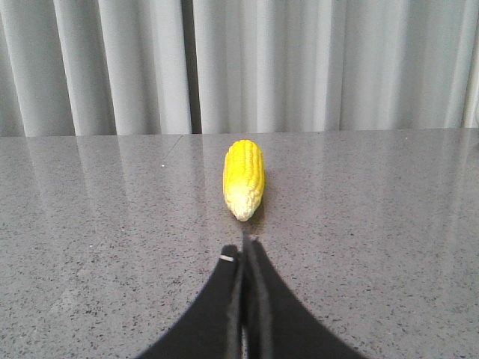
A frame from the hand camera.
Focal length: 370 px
Tell me the distance from the viewpoint to the corn. Use inches.
Answer:
15.1
pointing line of jaws within 2 inches of the corn
Reply YES or NO.
Answer:
NO
